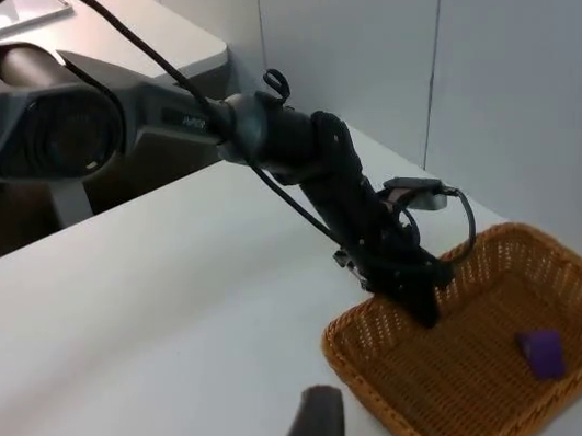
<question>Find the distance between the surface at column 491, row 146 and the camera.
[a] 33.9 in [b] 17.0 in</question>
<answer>a</answer>
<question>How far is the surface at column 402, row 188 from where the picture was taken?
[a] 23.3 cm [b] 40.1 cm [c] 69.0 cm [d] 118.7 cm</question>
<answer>c</answer>
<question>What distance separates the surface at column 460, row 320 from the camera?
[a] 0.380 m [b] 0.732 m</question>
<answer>b</answer>
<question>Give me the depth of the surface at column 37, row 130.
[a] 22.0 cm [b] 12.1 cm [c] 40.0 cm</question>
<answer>c</answer>
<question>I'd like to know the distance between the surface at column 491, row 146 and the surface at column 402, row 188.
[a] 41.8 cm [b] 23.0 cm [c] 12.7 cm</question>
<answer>b</answer>
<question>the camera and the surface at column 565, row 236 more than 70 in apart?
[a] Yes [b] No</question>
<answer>b</answer>
